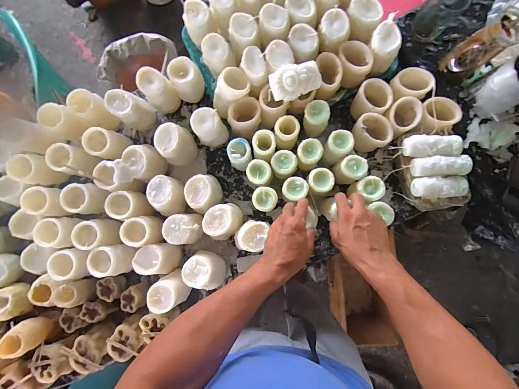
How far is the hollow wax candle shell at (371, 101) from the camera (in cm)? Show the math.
Endpoints: (352, 101), (393, 101)
True size: about 9.3 cm
Size in the image = 393 - 352 = 41 px
Focal length: about 260 px
Distance from the camera = focal length * true size / size in the image = 260 * 9.3 / 41 = 59.0 cm
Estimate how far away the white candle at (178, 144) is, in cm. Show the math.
Endpoints: (153, 144), (196, 144)
True size: about 9.8 cm
Size in the image = 196 - 153 = 43 px
Distance from the camera = focal length * true size / size in the image = 260 * 9.8 / 43 = 59.3 cm
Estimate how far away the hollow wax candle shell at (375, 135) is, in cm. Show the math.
Endpoints: (351, 132), (393, 132)
True size: about 9.2 cm
Size in the image = 393 - 351 = 42 px
Distance from the camera = focal length * true size / size in the image = 260 * 9.2 / 42 = 57.0 cm
